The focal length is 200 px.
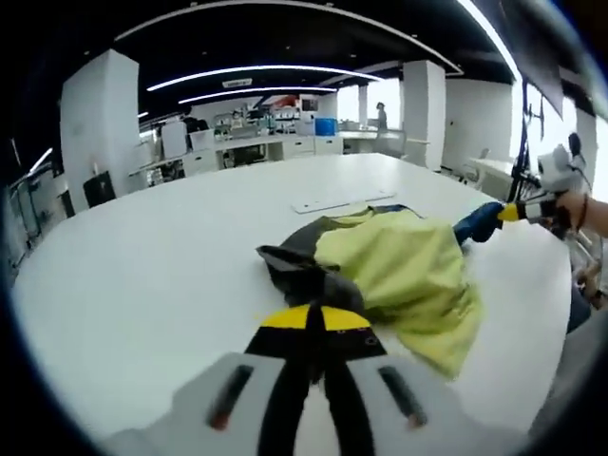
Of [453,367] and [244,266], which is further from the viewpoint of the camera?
[244,266]

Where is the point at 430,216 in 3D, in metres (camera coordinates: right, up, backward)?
(0.286, 0.018, -0.428)

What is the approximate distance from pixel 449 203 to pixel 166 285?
2.307 ft

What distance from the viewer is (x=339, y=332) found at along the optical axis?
0.085 meters

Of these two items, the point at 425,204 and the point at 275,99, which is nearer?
the point at 425,204

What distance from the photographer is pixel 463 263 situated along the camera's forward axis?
19.3 centimetres

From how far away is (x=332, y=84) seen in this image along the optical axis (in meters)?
6.012

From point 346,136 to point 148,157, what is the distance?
2.597 meters

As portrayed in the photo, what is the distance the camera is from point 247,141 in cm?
235.2

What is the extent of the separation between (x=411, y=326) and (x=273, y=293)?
0.580ft

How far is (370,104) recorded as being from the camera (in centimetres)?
537.7

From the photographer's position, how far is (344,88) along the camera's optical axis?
5.860m

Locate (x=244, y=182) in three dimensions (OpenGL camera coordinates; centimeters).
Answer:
(-24.3, 14.5, -67.6)

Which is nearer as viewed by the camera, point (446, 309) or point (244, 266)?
point (446, 309)

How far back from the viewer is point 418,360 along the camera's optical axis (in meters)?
0.149

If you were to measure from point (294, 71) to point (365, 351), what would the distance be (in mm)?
6746

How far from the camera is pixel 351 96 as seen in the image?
18.859 ft

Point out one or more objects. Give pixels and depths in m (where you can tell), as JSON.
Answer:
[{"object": "wide white tabletop", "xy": [142, 285]}, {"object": "white table", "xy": [161, 256], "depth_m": 0.304}, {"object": "garment", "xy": [389, 267], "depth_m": 0.212}]
